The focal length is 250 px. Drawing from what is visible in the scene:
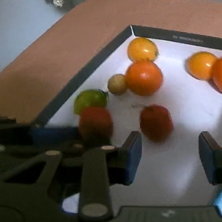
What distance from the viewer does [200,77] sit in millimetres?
255

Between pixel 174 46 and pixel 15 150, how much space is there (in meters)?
0.218

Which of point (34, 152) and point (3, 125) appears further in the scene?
point (3, 125)

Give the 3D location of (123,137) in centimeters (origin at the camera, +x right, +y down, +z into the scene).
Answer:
(1.1, 2.6, 24.4)

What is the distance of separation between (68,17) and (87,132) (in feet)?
1.046

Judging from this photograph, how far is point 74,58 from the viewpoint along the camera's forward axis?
364 millimetres

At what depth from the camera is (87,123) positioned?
0.232m

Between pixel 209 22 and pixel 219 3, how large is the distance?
0.072 m

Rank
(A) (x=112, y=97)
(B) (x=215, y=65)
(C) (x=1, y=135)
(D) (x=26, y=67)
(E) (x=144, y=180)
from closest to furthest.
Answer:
(C) (x=1, y=135) → (E) (x=144, y=180) → (B) (x=215, y=65) → (A) (x=112, y=97) → (D) (x=26, y=67)

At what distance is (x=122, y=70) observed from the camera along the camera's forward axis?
1.022 ft

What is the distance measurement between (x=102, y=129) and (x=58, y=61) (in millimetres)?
180

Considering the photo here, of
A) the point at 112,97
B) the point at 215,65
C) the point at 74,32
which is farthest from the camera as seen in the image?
the point at 74,32

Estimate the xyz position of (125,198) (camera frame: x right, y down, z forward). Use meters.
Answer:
(0.009, 0.073, 0.203)

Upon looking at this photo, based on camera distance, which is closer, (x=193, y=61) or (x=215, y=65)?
(x=215, y=65)

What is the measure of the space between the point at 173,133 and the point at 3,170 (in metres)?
0.159

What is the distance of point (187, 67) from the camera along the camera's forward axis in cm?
28.1

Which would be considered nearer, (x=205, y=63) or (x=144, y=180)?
(x=144, y=180)

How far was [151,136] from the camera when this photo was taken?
0.732 ft

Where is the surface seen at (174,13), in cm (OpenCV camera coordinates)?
(9.8, -15.6, 37.6)

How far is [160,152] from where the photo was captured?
22.1 cm

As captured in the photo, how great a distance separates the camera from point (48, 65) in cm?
37.2

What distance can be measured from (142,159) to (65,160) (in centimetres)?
13.7

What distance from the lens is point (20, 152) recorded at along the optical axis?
15.0cm
